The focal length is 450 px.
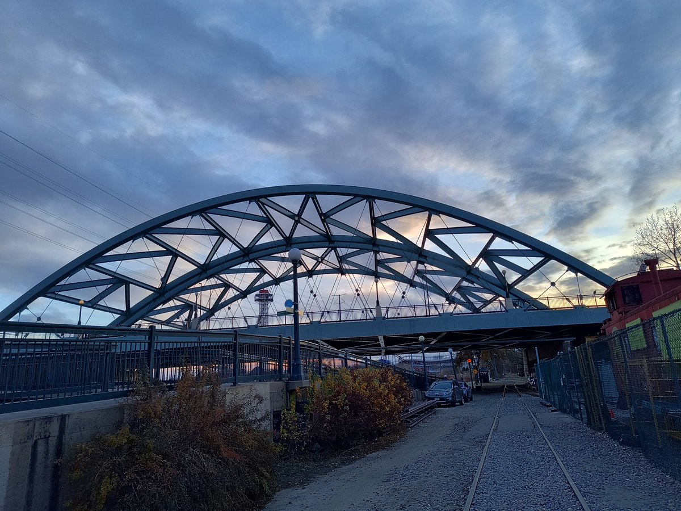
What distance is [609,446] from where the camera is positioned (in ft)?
35.4

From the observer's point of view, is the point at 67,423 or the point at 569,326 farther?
the point at 569,326

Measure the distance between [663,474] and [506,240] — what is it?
32272mm

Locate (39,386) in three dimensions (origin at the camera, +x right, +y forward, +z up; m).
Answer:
(-4.50, 6.75, -1.96)

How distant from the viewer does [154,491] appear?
244 inches

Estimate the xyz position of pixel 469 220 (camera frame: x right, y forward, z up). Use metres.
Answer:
(10.90, 38.06, 2.99)

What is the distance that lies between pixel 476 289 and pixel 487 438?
4006 centimetres

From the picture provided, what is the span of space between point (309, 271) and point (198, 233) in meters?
16.7

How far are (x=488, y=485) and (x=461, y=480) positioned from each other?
2.36 feet

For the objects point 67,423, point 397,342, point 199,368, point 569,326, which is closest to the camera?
point 67,423

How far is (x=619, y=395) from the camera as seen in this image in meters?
10.6

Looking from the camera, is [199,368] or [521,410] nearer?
[199,368]

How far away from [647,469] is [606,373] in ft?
11.8

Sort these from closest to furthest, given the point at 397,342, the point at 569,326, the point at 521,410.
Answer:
the point at 521,410 < the point at 569,326 < the point at 397,342

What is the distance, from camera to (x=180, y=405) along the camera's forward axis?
748 cm

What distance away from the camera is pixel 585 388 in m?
13.8

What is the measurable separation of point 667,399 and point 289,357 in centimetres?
959

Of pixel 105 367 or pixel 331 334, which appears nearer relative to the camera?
pixel 105 367

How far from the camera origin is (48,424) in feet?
19.8

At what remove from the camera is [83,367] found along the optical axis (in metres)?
7.50

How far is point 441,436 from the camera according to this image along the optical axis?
15172 millimetres

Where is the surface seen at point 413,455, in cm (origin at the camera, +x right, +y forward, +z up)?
(194, 1193, -528)

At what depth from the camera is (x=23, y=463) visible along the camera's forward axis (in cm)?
565
